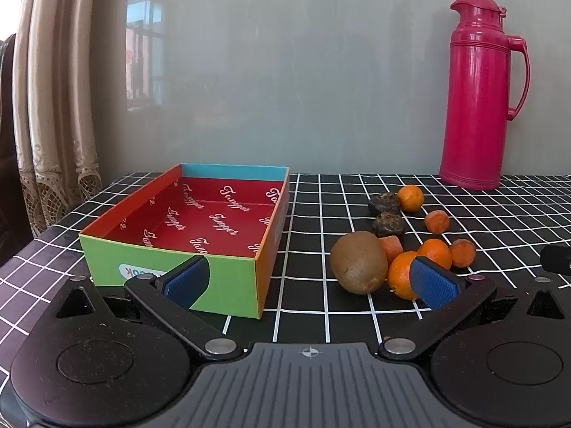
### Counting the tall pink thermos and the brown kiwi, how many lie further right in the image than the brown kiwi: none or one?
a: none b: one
b: one

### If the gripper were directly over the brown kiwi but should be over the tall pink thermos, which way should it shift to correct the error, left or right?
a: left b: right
b: right

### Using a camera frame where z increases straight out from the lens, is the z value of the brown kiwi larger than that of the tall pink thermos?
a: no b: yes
a: no

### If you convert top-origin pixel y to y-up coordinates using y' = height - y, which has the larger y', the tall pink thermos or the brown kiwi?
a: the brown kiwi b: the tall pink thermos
b: the tall pink thermos

